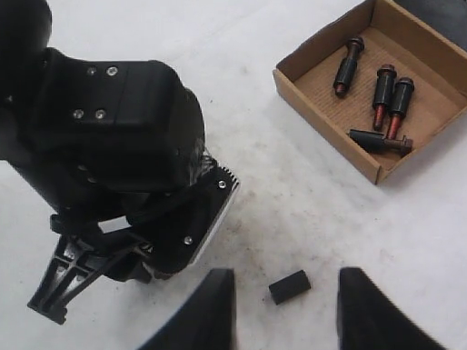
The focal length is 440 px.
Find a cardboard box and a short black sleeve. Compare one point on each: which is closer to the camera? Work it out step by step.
Cardboard box: at (318, 91), depth ≈ 48.0 cm
Short black sleeve: at (291, 286), depth ≈ 38.5 cm
Comparison: 38.5 < 48.0
Closer to the camera: short black sleeve
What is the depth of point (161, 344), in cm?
7.9
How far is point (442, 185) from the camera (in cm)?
43.0
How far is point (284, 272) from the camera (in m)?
0.403
